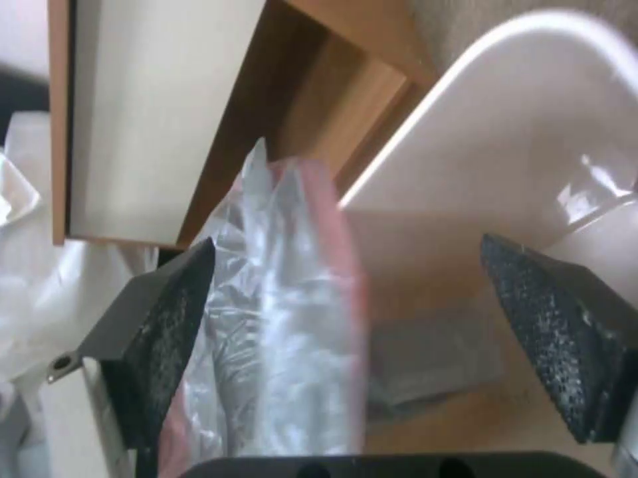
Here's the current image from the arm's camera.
What's the range from the camera to the surface at [42, 261]? In mm, please.
511 mm
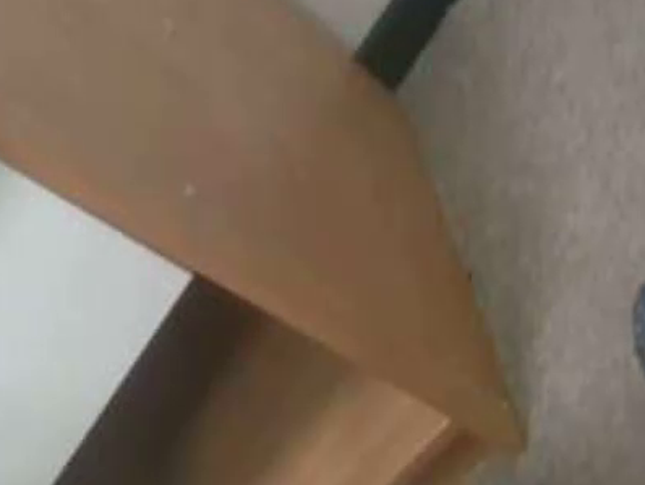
What's the range from the camera to the surface at [310, 398]? In mm, please.
662 mm
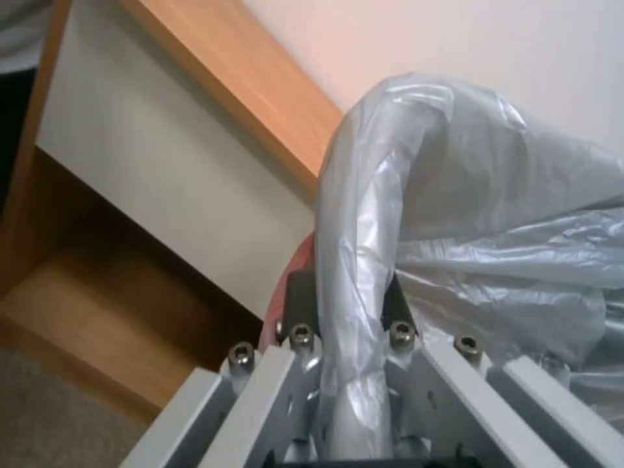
What's the range from the camera to the surface at [485, 236]? In mm, please.
186 mm
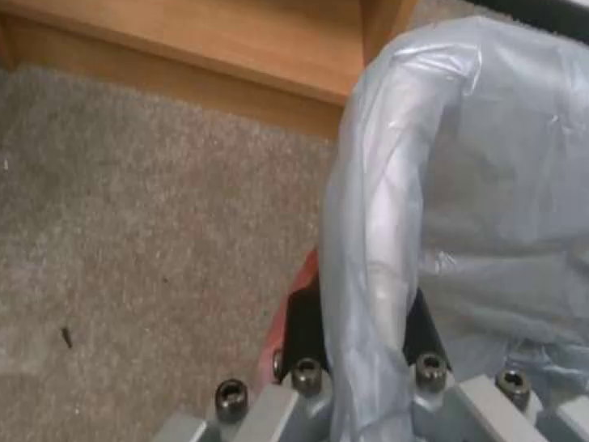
What's the range from the camera to the surface at [520, 285]? In mm, please.
185 mm
